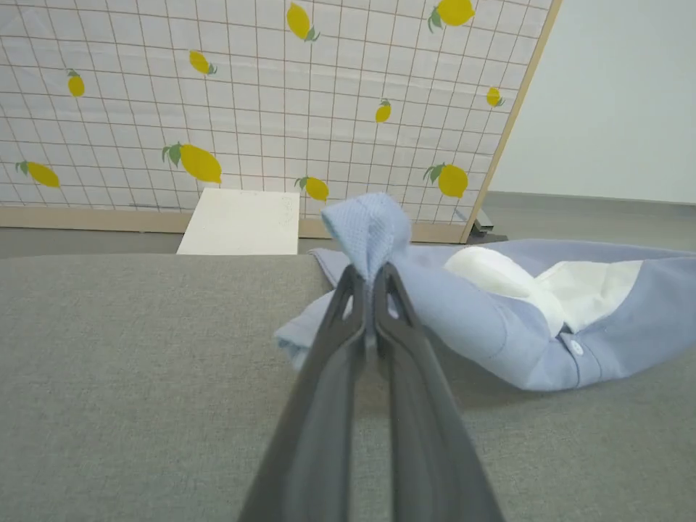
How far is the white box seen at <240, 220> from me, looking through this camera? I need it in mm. Approximately 752 millimetres.
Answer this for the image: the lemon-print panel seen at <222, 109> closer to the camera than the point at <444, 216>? Yes
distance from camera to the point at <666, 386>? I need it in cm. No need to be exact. That's 29 centimetres.
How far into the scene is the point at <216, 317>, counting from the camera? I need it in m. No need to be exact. Roughly 0.30 metres.
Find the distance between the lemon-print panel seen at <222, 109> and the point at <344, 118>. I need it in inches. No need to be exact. 10 inches or so.
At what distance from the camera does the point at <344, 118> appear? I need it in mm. Somewhere near 730 millimetres.
